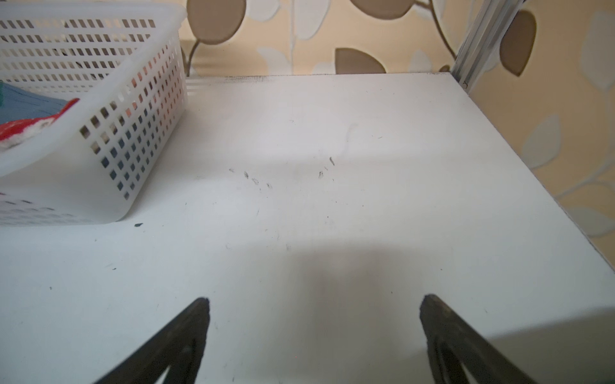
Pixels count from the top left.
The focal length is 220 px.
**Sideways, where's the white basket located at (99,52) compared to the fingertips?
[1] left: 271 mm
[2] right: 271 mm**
1

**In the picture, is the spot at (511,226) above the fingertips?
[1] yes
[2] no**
1

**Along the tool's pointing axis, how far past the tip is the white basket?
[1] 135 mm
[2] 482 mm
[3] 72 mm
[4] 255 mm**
4

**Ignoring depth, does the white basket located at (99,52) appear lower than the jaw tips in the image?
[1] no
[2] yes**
1

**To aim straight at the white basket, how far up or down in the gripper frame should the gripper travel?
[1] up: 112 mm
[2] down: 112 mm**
1

